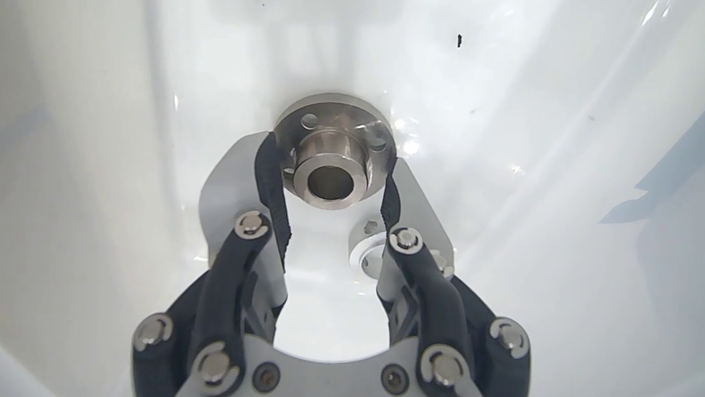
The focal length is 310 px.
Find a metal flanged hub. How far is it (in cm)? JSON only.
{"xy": [337, 144], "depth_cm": 11.6}
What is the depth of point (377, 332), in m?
0.253
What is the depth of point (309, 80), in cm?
12.0
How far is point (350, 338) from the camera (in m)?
0.259
